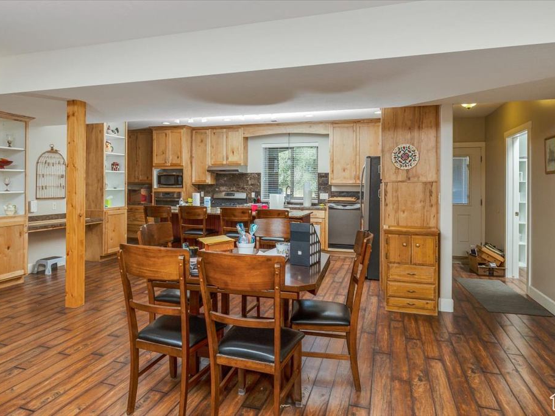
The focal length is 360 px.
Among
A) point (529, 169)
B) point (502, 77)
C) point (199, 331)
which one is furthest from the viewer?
point (529, 169)

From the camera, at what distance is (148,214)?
18.4ft

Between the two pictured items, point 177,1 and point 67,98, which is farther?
point 67,98

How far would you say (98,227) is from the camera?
6.01 meters

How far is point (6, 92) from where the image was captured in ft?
11.8

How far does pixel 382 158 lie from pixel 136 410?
3465 mm

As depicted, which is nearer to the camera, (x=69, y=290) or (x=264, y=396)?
(x=264, y=396)

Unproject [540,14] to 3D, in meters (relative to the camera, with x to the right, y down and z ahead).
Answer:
(1.65, -1.21, 2.35)

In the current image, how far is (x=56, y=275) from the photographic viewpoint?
519cm

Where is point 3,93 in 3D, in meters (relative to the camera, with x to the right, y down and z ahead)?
(-2.79, -1.17, 3.62)

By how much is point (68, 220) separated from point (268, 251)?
2.41 meters

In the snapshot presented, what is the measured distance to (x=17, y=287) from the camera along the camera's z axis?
4.56m

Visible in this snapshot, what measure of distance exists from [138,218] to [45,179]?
2318 millimetres

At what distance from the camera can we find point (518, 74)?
2899mm

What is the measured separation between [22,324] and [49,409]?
5.47ft

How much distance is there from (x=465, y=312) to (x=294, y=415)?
102 inches

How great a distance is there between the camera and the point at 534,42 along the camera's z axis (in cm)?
235

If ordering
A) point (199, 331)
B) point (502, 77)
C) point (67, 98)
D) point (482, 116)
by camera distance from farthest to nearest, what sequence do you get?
point (482, 116) → point (67, 98) → point (502, 77) → point (199, 331)

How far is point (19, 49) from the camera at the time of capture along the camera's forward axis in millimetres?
3391

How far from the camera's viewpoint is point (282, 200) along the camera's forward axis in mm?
5826

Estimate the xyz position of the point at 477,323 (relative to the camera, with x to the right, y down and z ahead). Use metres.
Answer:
(1.92, 1.11, 3.56)

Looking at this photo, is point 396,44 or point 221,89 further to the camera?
point 221,89

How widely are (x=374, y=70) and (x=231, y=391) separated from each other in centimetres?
252
